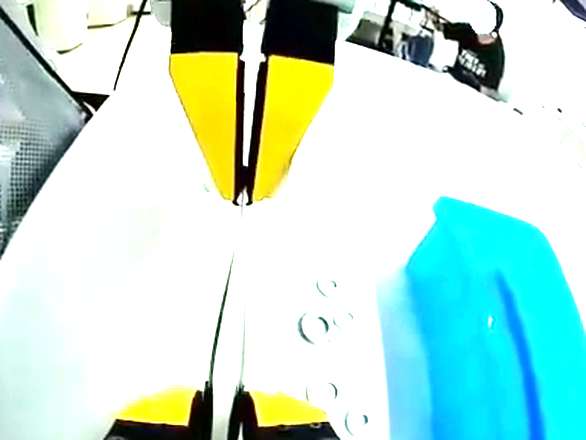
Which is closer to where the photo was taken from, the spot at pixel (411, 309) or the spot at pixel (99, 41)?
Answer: spot at pixel (411, 309)
